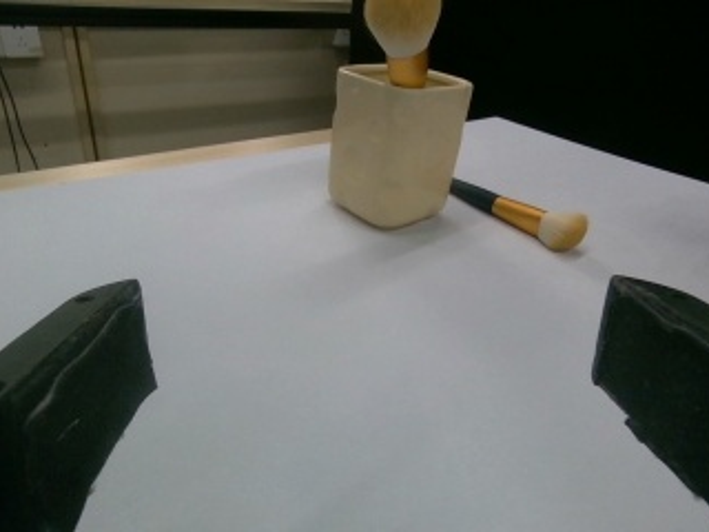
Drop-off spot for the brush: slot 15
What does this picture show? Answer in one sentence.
A robot gripper's view of a white table with a cream square cup holding a makeup brush, and another makeup brush lying beside it.
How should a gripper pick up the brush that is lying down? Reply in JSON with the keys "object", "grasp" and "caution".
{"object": "makeup brush lying on the table", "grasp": "close the jaws gently across the handle", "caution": "avoid squashing the bristles or knocking the cup"}
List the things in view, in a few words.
Cream cup, two makeup brushes, white table, gripper jaws, wall socket, cables
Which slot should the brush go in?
Slot 15
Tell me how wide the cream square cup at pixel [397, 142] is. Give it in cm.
~9.7 cm
